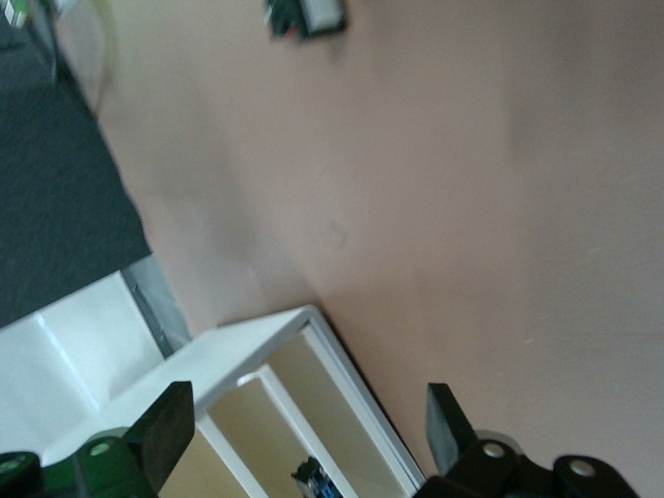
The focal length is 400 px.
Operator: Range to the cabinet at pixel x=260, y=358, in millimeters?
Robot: About 386 millimeters.
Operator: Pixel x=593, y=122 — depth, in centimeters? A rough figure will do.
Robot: Roughly 19 centimeters from the viewpoint.
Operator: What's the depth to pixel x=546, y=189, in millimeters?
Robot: I'd say 221 millimeters.
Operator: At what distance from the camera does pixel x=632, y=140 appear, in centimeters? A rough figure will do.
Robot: Looks like 18 centimeters.
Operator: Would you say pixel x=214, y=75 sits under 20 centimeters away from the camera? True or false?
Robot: false
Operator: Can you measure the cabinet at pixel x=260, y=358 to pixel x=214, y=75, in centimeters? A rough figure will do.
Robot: It comes to 27 centimeters.
